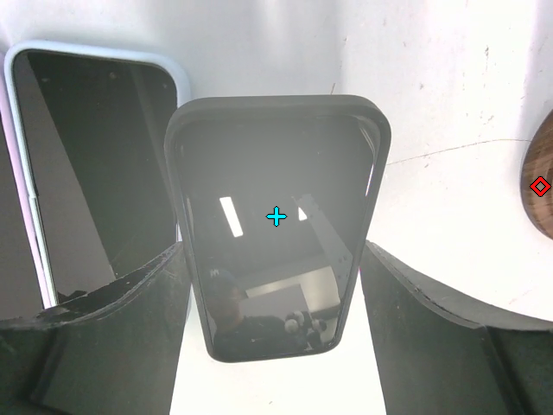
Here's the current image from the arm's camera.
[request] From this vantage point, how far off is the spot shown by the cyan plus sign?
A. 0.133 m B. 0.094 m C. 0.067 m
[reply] A.
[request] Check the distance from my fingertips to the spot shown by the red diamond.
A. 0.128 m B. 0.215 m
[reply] A.
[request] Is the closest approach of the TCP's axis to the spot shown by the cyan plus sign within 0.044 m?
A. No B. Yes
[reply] B.
